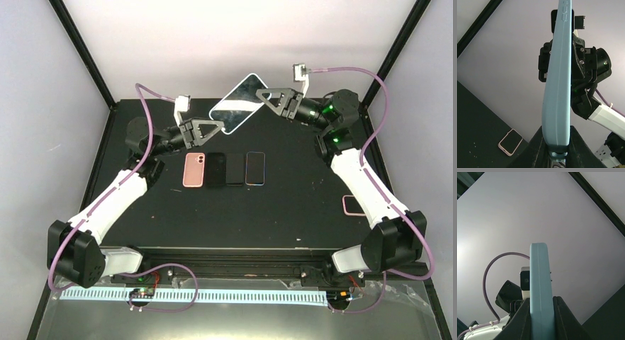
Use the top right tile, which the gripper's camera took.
Vertical offset of the light-blue phone case at <557, 87> w.r.t. gripper axis, end-effector frame.
(A) up by 3.9 centimeters
(B) down by 3.9 centimeters
(A) up by 3.9 centimeters
